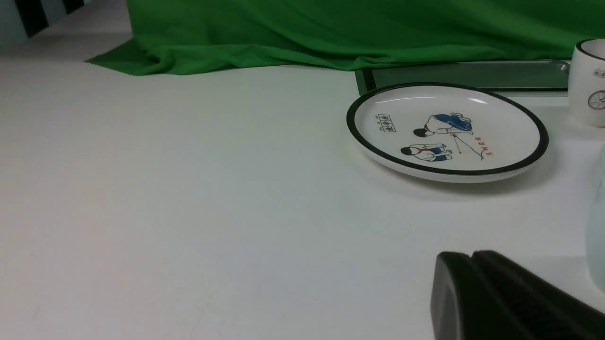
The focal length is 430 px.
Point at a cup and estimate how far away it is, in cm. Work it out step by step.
Position in the image: (587, 73)
Edges: (586, 40), (586, 124)
Apparent span = 124 − 40 = 84 px
Physical span ≈ 8.7 cm
Distance = focal length × physical span ÷ apparent span = 430 × 8.7 ÷ 84 = 44.5 cm
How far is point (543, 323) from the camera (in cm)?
8.5
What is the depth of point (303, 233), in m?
0.325
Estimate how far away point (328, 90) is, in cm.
54.2
